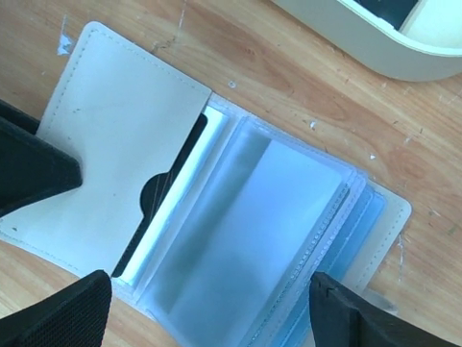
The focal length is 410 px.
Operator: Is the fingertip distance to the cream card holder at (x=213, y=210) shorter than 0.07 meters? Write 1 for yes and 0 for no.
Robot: 1
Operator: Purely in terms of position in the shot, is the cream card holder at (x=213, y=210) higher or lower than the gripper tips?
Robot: higher
